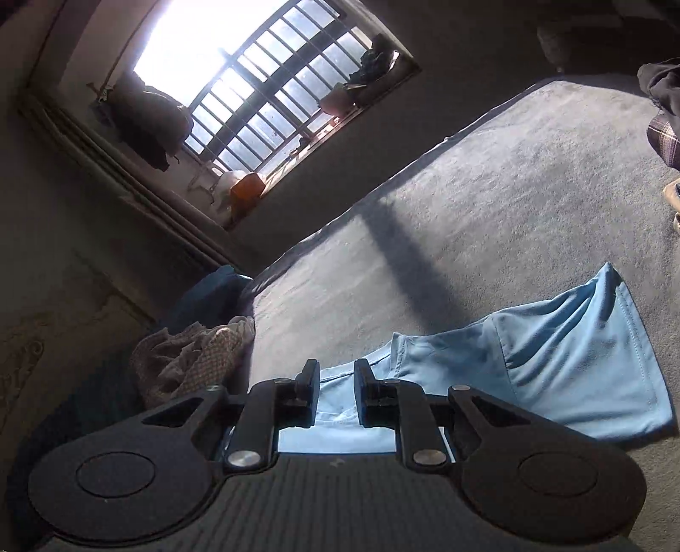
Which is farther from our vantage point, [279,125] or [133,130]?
[279,125]

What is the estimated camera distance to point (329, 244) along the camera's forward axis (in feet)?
2.826

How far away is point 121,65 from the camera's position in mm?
1443

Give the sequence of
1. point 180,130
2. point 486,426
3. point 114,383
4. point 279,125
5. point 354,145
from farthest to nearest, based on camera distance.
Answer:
point 279,125 > point 180,130 > point 354,145 > point 114,383 > point 486,426

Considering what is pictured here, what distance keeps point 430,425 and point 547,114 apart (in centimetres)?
70.7

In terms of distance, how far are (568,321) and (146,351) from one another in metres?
1.012

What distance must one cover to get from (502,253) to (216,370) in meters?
0.657

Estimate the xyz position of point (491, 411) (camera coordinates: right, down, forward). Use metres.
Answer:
(0.041, 0.032, 0.075)

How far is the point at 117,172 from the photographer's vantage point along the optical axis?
1.410 metres

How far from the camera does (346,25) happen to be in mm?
1518

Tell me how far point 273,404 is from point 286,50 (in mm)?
2296

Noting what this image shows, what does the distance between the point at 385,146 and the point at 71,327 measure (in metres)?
1.743

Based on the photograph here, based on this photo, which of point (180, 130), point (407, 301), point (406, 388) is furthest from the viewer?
point (180, 130)

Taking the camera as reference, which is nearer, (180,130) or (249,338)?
(249,338)

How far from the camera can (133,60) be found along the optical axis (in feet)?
4.993

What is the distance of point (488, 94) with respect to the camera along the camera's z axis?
1.112 meters

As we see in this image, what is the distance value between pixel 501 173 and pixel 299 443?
1.849ft

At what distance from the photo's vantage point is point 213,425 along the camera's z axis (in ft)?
0.244

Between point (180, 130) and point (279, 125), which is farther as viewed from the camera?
point (279, 125)

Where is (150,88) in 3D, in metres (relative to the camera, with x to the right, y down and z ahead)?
(-1.299, -1.404, 1.571)

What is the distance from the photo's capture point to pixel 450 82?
112.8 centimetres

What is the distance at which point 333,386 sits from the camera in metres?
0.471

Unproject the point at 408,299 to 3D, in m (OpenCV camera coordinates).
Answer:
(0.106, 0.011, 0.477)
